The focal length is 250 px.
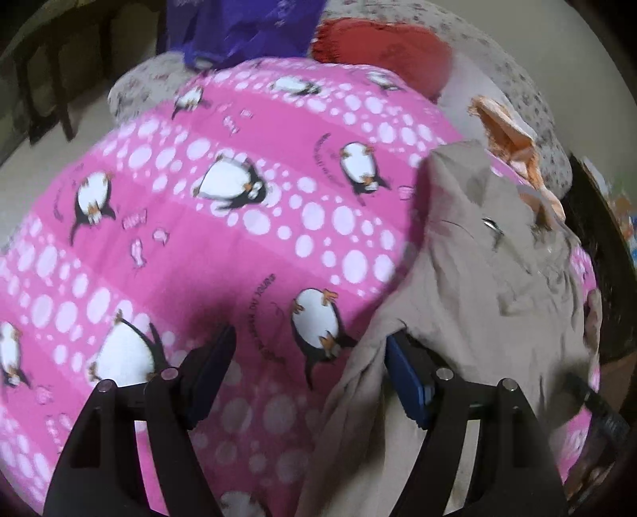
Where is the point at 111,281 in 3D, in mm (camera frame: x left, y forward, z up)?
(117, 113, -13)

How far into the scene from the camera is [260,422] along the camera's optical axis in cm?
11.1

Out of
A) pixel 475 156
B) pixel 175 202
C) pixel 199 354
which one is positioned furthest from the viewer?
pixel 475 156

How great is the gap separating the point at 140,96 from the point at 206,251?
39.9 centimetres

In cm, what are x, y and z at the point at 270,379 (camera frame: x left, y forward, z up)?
(2.0, 12.4, -6.7)

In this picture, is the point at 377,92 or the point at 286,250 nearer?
the point at 286,250

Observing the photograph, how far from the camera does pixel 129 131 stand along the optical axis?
153mm

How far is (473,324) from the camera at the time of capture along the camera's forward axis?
0.348 ft

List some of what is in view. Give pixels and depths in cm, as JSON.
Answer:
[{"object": "blanket", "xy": [199, 247], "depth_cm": 13.8}]

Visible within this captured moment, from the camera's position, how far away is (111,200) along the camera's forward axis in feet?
0.426

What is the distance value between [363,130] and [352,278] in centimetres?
13.7

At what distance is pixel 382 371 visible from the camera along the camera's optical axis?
0.098m

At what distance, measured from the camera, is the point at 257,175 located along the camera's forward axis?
0.547ft

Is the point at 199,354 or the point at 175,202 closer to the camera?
the point at 199,354

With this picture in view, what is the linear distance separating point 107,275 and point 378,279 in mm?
180

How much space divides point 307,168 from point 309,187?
1.9 centimetres

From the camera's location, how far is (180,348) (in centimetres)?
11.3

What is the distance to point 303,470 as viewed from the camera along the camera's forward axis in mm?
103
